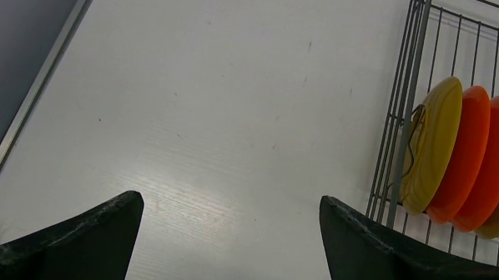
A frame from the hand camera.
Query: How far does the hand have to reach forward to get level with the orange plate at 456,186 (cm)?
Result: The orange plate at 456,186 is 9.0 cm ahead.
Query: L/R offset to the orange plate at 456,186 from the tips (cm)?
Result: I'd say 19.7 cm to the right.
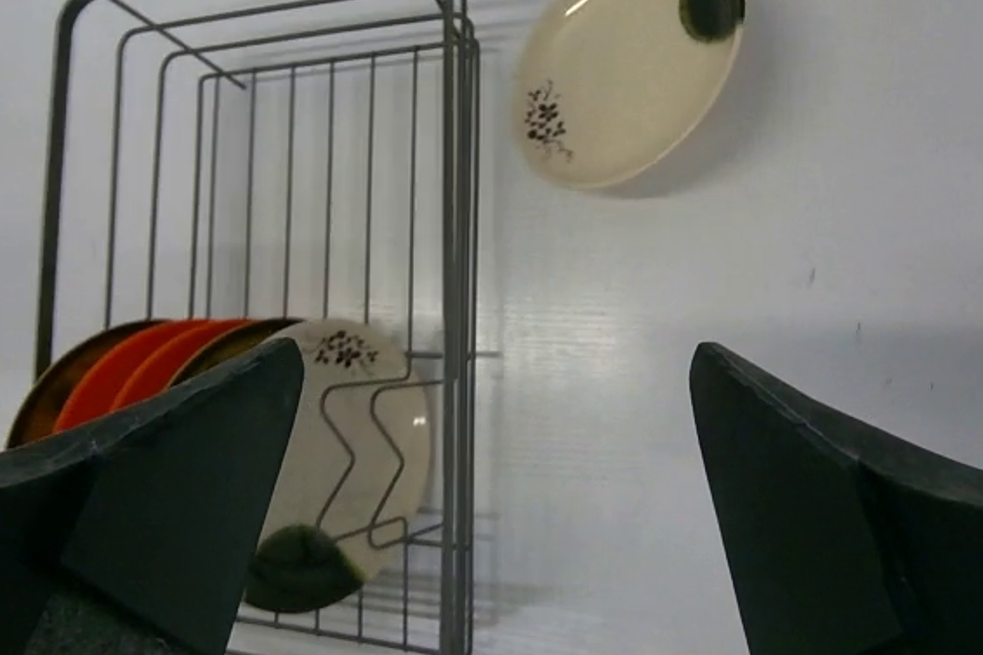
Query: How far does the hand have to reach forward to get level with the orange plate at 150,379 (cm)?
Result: The orange plate at 150,379 is 9.1 cm ahead.
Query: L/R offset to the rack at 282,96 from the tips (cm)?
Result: I'd say 16.3 cm to the left.
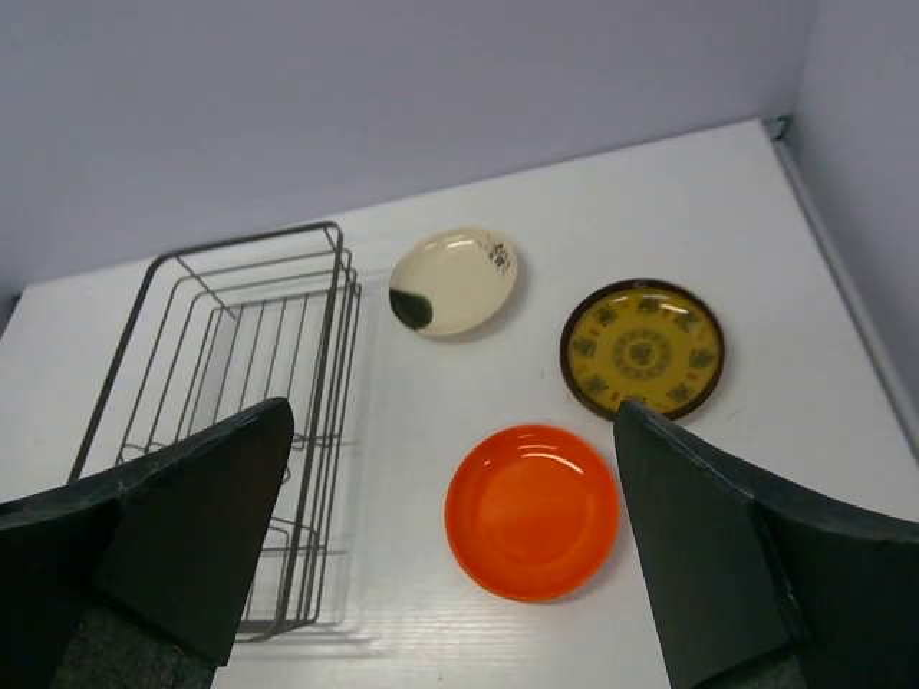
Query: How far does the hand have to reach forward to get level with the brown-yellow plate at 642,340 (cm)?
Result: The brown-yellow plate at 642,340 is 27.2 cm ahead.
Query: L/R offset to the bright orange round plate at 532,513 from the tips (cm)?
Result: I'd say 5.8 cm to the right.
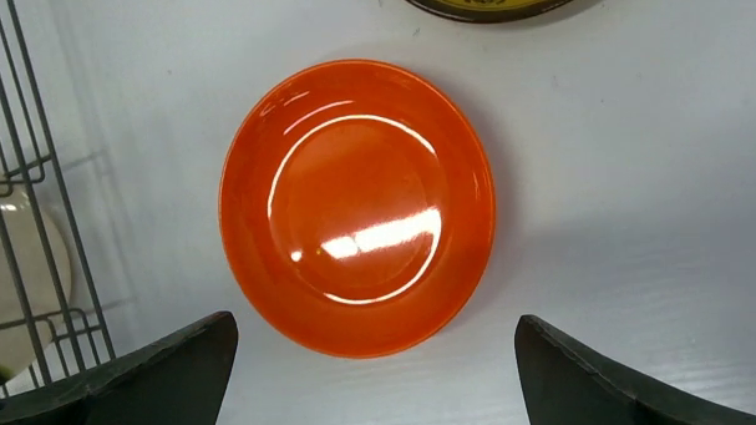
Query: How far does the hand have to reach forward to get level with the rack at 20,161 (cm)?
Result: The rack is 16.5 cm ahead.
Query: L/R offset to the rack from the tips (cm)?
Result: I'd say 23.2 cm to the left.
